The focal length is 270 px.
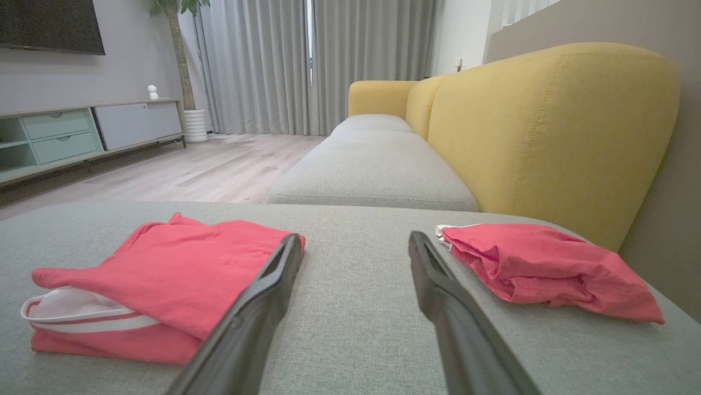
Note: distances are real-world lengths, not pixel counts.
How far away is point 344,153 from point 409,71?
2939mm

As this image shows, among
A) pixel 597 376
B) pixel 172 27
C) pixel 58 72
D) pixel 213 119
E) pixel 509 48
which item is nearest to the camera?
pixel 597 376

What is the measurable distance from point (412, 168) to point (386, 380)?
0.663m

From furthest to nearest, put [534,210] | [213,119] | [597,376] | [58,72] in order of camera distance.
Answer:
1. [213,119]
2. [58,72]
3. [534,210]
4. [597,376]

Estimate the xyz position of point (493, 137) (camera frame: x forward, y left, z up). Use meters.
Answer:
(0.659, -0.351, 0.201)

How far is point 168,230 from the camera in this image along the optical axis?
0.305 metres

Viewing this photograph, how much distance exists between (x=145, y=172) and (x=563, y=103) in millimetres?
2505

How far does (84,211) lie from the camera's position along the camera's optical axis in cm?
45.9

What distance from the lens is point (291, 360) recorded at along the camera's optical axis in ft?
0.685

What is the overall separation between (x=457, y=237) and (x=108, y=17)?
3418 mm

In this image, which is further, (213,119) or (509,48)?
(213,119)

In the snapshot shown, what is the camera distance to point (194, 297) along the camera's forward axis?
8.27 inches

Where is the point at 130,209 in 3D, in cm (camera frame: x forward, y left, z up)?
(46.7, 39.0, 1.7)

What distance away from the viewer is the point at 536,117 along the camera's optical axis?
52.6 cm

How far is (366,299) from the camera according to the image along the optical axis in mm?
265

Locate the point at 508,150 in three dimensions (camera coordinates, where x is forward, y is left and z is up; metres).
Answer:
(0.593, -0.349, 0.152)

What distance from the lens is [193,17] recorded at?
3.236 meters

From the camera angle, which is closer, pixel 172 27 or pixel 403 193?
pixel 403 193

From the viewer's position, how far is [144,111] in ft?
7.557

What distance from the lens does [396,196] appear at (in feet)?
2.128

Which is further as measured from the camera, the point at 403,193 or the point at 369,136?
the point at 369,136

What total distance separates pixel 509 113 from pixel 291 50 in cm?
348.6

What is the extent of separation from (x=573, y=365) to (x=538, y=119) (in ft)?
1.594
